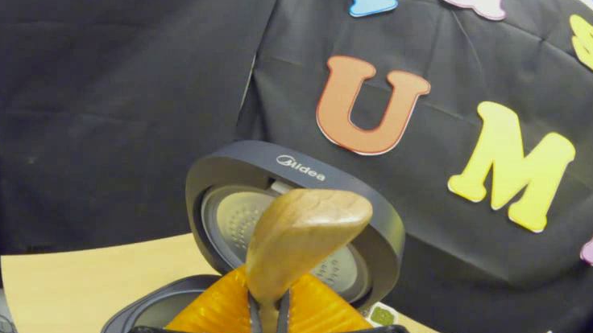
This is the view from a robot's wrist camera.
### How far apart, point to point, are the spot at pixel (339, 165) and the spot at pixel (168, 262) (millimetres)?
559 millimetres

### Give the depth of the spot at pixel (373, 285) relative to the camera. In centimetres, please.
17.8 centimetres

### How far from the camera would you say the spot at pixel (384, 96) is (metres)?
0.705 metres

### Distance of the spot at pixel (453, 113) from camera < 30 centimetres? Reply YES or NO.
NO

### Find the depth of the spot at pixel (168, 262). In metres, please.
0.497 metres

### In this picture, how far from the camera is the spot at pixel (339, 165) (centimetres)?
77.6 centimetres

